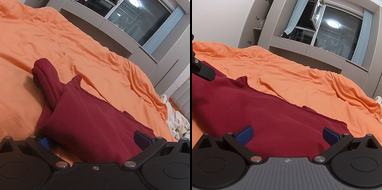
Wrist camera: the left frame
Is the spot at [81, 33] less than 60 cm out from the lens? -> no
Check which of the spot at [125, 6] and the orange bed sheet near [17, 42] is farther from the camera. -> spot at [125, 6]
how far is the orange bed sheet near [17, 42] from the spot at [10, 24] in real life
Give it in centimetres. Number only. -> 19
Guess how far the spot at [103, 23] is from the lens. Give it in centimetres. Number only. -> 153
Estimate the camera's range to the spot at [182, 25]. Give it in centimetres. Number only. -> 151
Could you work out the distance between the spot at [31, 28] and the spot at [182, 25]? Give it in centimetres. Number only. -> 251
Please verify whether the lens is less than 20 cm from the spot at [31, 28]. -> no
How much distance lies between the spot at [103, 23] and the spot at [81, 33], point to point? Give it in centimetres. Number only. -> 74
